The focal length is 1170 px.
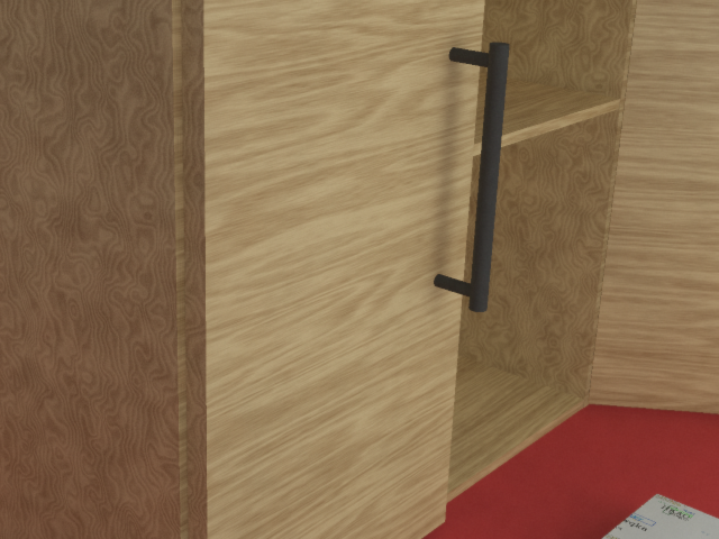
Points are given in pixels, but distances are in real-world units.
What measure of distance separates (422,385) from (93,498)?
8.25 inches

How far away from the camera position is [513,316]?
3.241 feet

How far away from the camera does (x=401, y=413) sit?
714 mm

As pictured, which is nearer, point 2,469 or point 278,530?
point 278,530

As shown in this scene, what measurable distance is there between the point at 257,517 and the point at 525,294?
0.414m

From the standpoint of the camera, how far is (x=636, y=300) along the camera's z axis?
0.933m

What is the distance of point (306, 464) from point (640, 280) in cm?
38.9

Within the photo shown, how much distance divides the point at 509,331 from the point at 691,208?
0.187m

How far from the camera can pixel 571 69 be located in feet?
2.938

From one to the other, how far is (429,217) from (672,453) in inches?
13.46

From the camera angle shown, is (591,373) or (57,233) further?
(591,373)

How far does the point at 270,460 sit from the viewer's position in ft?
2.037

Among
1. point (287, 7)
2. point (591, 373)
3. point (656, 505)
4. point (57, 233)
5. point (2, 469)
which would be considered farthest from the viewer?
point (591, 373)

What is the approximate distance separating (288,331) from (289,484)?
0.302 feet

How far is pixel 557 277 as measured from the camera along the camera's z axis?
0.951 m

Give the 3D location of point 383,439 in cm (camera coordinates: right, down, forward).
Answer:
(1.5, 10.2, 70.5)

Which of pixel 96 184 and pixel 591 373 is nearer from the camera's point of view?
pixel 96 184

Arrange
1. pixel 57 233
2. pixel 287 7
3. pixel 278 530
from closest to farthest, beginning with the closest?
pixel 287 7
pixel 57 233
pixel 278 530

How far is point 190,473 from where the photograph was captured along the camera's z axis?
0.591 metres

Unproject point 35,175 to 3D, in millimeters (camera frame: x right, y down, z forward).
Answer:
(-166, -48, 601)

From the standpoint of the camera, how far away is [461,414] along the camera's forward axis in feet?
3.051

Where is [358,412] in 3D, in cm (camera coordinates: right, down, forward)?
(0.0, 8.3, 67.7)

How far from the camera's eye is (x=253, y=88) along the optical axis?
0.539 m
